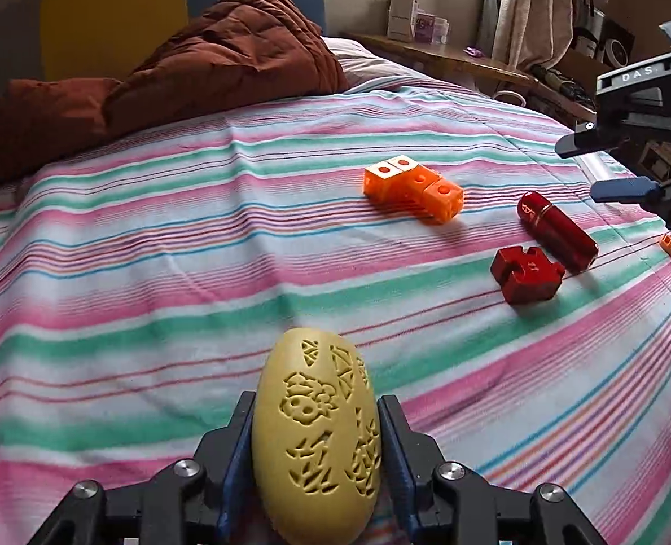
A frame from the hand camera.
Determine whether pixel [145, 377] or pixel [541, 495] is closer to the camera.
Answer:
pixel [541, 495]
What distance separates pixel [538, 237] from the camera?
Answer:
22.5 cm
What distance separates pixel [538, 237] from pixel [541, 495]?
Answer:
21.0 cm
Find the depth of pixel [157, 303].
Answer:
14.7 cm
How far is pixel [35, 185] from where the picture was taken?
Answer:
21.4 cm
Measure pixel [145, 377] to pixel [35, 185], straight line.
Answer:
24.5 cm
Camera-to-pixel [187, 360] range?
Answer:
12.8 cm
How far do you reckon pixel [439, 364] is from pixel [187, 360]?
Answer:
10.5 cm
